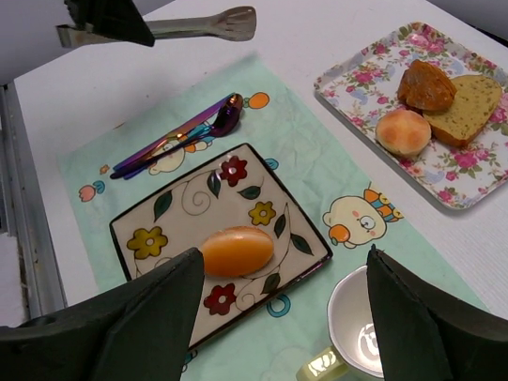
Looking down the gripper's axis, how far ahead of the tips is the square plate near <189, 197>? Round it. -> The forward distance from the fingertips along the approach axis to the square plate near <189, 197> is 24 cm.
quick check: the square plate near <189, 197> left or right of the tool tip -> To line up with the square plate near <189, 197>, the gripper must shift left.
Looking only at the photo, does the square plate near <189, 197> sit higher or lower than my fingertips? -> In the photo, the square plate near <189, 197> appears higher than the fingertips.
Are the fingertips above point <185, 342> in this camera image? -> Yes.
